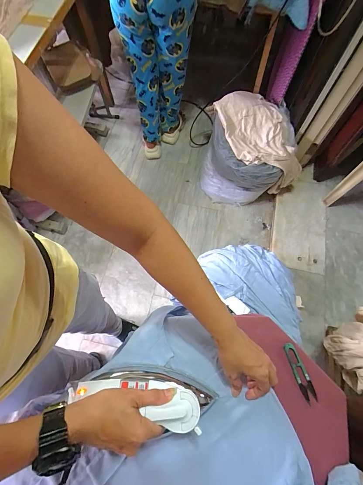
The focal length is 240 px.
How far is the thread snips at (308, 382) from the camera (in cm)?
45.9
